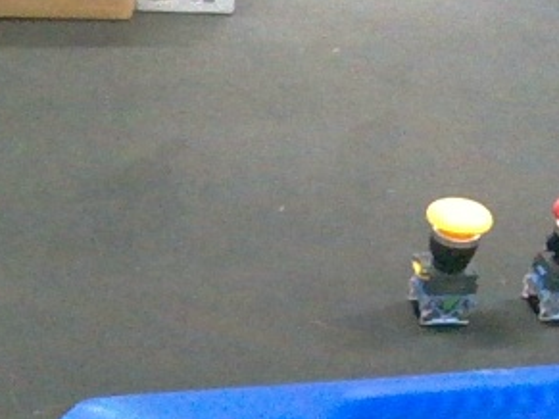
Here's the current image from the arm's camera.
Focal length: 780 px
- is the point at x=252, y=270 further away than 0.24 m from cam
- yes
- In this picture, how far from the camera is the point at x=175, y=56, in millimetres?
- Depth: 977 mm.
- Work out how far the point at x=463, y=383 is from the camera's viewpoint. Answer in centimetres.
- The depth is 6.9 cm.
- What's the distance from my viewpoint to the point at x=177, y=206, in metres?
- Close to 0.643 m.
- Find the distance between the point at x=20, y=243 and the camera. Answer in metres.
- It's about 0.581 m away.
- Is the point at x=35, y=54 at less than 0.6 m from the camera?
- no
